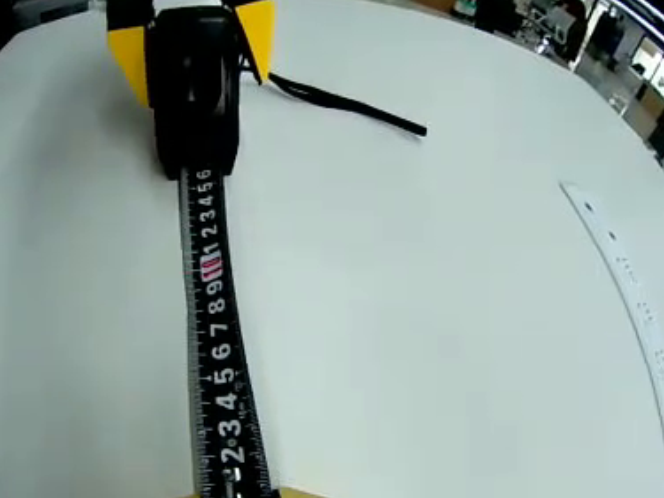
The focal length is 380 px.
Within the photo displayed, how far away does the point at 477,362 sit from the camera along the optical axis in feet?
0.544

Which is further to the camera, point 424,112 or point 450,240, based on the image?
point 424,112

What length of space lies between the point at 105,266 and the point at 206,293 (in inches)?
2.12

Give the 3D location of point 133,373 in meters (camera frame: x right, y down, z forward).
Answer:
(-0.077, 0.047, 0.125)

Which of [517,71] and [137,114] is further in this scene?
[517,71]

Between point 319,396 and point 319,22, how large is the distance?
42.5cm

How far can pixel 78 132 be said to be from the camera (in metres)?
0.205

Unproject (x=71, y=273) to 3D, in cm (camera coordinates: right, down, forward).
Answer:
(-11.9, 0.7, 14.3)

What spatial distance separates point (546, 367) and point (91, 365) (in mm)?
224

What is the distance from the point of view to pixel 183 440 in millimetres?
115

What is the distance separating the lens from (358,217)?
0.658ft

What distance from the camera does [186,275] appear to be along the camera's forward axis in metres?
0.152

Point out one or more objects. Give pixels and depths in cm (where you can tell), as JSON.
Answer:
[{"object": "black case", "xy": [199, 103], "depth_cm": 15.9}, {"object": "power strip", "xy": [638, 316]}, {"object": "blade", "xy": [213, 325], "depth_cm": 13.7}, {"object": "black strap", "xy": [355, 107], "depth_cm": 26.3}, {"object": "white table", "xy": [434, 342], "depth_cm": 16.6}]

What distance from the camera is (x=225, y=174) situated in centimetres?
19.3

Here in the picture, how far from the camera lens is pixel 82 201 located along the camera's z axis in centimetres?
17.0

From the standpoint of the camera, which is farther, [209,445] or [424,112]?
[424,112]

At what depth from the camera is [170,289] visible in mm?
151

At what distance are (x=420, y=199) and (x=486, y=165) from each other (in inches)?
3.55
